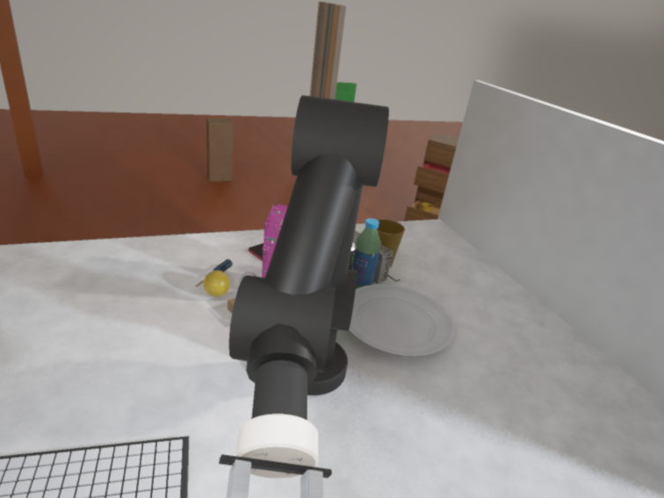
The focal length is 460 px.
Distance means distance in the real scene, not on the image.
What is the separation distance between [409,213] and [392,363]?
207.7cm

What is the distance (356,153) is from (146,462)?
516 millimetres

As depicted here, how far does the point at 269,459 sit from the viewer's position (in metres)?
0.436

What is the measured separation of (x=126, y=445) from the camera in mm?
661

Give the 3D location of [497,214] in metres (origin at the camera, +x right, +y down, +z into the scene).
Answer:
(0.464, -0.096, 1.300)

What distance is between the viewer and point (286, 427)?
42.9cm

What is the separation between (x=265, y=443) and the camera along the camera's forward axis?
1.369ft

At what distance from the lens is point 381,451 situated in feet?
2.392

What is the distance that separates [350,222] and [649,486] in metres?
0.637

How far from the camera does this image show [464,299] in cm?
114.5

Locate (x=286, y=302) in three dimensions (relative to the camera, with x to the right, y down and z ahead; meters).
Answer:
(-0.052, 0.061, 0.526)

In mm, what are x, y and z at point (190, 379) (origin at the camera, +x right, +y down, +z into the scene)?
(-250, 231, 807)

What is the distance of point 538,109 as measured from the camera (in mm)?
1141

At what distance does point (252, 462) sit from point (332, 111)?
1.307 ft

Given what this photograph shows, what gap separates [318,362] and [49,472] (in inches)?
16.34

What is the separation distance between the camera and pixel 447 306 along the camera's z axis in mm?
1106

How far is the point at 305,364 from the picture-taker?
19.86 inches

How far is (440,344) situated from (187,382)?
50.0 cm
